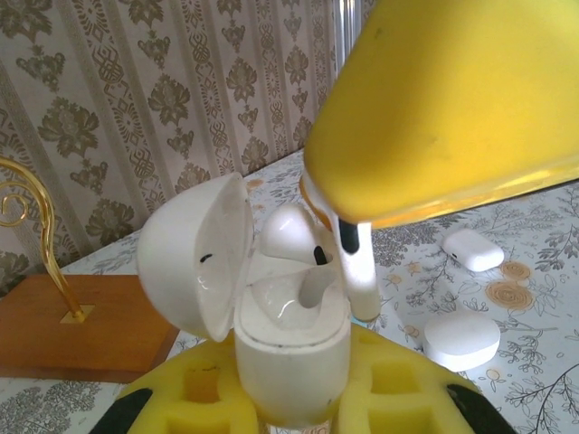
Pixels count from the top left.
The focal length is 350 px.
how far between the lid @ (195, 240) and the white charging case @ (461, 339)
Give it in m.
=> 0.271 m
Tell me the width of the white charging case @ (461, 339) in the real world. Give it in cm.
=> 6.0 cm
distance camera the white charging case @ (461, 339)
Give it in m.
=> 0.267 m
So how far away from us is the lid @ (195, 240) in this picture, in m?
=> 0.056 m
